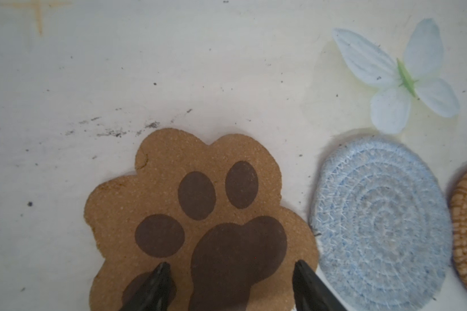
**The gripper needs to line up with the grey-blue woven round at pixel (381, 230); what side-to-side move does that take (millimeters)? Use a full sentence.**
Taken left-right from the claw, the grey-blue woven round at pixel (381, 230) is located 98 mm to the right.

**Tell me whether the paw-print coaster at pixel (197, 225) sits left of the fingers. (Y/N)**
Y.

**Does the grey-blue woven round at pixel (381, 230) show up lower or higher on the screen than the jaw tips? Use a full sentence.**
In the image, the grey-blue woven round at pixel (381, 230) appears higher than the jaw tips.

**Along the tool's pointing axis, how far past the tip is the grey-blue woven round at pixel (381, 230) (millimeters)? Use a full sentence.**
In the pointing direction, the distance still to close between the jaws and the grey-blue woven round at pixel (381, 230) is 31 mm.

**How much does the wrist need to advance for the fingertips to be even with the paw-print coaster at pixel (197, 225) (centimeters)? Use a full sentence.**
The axial distance from the jaws to the paw-print coaster at pixel (197, 225) is 1.9 cm.

